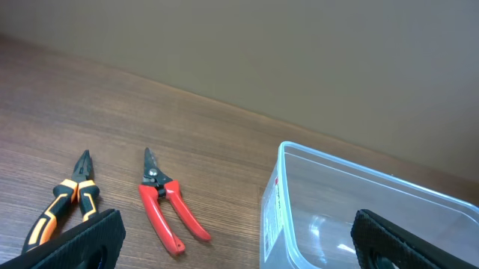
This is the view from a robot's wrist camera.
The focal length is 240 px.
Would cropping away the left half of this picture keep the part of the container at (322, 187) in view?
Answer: yes
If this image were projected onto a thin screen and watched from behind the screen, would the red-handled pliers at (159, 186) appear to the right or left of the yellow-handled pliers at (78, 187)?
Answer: left
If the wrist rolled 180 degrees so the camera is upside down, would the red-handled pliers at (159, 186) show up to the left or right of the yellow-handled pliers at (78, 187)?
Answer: left
